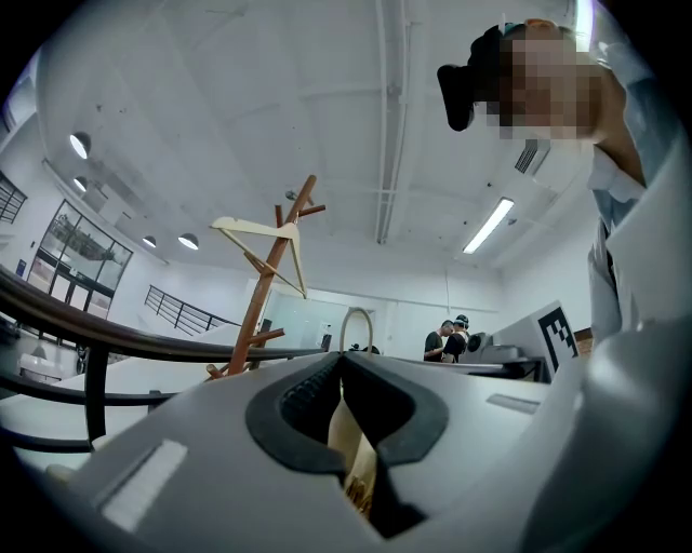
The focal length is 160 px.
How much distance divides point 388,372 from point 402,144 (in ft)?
7.914

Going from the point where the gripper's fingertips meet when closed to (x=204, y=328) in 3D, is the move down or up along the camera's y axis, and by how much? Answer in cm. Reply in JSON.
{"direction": "down", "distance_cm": 126.8}

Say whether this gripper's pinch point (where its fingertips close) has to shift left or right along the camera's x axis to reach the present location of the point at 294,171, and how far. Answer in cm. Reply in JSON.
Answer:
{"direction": "left", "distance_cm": 85.6}

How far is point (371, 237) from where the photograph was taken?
3650 mm

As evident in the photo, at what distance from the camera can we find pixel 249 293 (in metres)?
3.610

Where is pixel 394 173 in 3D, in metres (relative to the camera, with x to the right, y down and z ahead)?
(0.709, -1.431, 2.049)

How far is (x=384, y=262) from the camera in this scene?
3.413 metres

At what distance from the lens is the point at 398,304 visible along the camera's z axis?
3.206 meters

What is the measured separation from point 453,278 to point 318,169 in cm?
342.0

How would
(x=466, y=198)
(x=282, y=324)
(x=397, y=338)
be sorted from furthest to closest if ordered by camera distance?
(x=282, y=324) > (x=397, y=338) > (x=466, y=198)

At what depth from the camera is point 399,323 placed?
10.201ft

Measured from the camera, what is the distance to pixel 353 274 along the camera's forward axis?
133.36 inches

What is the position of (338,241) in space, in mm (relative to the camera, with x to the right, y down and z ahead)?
(-117, -748, 3679)

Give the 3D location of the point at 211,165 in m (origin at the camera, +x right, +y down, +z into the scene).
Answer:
(-2.675, -2.191, 2.386)

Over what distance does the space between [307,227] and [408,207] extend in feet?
7.517

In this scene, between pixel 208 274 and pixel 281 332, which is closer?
pixel 281 332

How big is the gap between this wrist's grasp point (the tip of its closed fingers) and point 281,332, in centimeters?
27.8

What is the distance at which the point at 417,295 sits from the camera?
10.211 ft

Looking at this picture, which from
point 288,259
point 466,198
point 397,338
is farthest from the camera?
point 288,259

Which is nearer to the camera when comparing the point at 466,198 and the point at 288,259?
the point at 466,198

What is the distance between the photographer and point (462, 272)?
10.476 ft

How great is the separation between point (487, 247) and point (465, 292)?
107.8 cm

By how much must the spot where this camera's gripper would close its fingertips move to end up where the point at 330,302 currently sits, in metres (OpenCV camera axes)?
(-0.362, 0.694, 4.038)

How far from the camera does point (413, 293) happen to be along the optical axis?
3.134m

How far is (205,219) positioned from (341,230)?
13.596 ft

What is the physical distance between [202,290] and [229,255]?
1.268 metres
